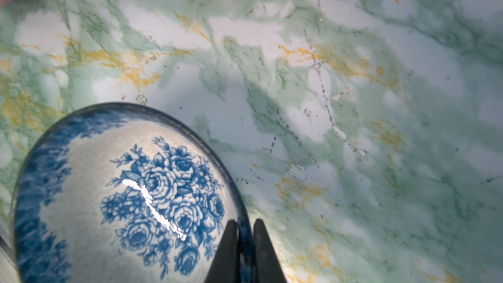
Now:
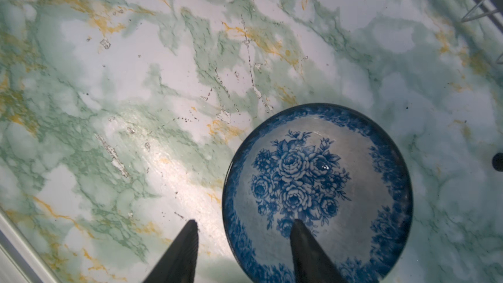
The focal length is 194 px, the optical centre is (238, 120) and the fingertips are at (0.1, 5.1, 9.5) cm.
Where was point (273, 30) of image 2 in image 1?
[354, 42]
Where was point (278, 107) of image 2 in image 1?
[375, 151]
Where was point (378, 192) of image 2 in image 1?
out of view
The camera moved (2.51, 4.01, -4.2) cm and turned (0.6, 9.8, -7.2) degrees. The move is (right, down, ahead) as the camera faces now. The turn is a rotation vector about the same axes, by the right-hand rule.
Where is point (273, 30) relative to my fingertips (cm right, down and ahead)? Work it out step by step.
In image 1: (354, 42)
Lens distortion: small
Without the rotation = (354, 42) rotated by (-0.6, -9.8, 7.2) degrees = (320, 63)
Disparity in x = 320 − 273 = 47 px
Pixels from centre = 320 − 238 = 82 px
Depth = (focal length × move right − pixels from centre × move ahead) / disparity = (194 × 2.51 − 82 × (-4.2)) / 47 = (486.94 − (-344.4)) / 47 = 831.34 / 47 = 17.7 cm
Right of the camera ≈ 3.2 cm
Down from the camera ≈ -7.6 cm
From the fingertips = (right, down, depth) − fingertips = (3.2, -7.6, 17.7) − (0.1, 5.1, 9.5) = (3.1, -12.7, 8.2) cm
Between the fingers? no
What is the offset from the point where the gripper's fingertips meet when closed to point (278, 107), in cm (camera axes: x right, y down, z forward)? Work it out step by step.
In image 1: (375, 151)
Lens distortion: small
Without the rotation = (375, 151) rotated by (-0.6, -9.8, 7.2) degrees = (326, 163)
Disparity in y = 163 − 107 = 56 px
Pixels from centre = 163 − 120 = 43 px
Depth = (focal length × move down − pixels from centre × move ahead) / disparity = (194 × 4.01 − 43 × (-4.2)) / 56 = (777.94 − (-180.6)) / 56 = 958.54 / 56 = 17.1 cm
Right of the camera = (x − centre x) × depth / focal length = (278 − 238) × 17.1 / 194 = 3.5 cm
Down from the camera = (y − centre y) × depth / focal length = (107 − 120) × 17.1 / 194 = -1.1 cm
From the fingertips = (right, down, depth) − fingertips = (3.5, -1.1, 17.1) − (0.1, 5.1, 9.5) = (3.4, -6.2, 7.6) cm
Between the fingers? no
